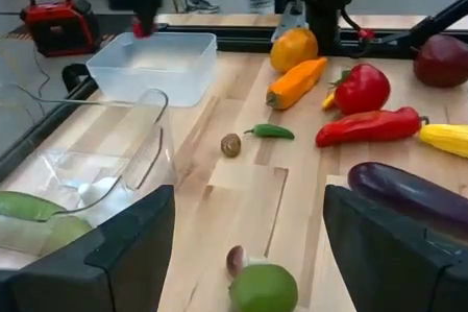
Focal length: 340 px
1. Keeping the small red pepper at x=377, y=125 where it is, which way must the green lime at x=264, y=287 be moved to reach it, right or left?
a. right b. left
a
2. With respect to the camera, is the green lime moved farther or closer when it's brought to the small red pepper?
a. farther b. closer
a
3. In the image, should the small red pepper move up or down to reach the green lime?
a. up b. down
b
